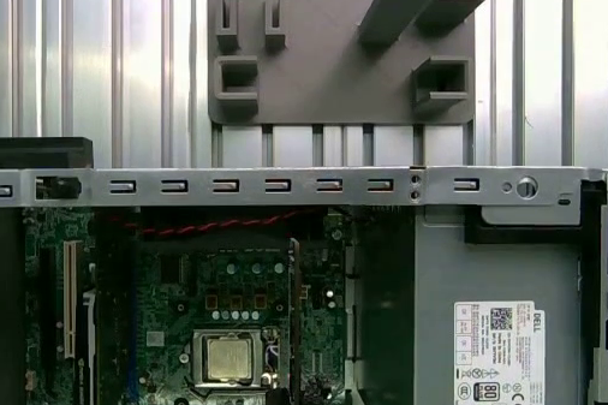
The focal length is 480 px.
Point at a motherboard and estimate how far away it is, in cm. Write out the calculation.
Location: (158, 327)
Endpoints: (27, 353), (345, 357)
Size in pixels = √((345 - 27)² + (357 - 353)²) = 318 px
Physical size ≈ 24.2 cm
Distance = focal length × physical size / size in pixels = 480 × 24.2 / 318 = 36.5 cm
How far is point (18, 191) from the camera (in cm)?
20.3
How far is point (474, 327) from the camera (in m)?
0.219
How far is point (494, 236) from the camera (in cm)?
20.9
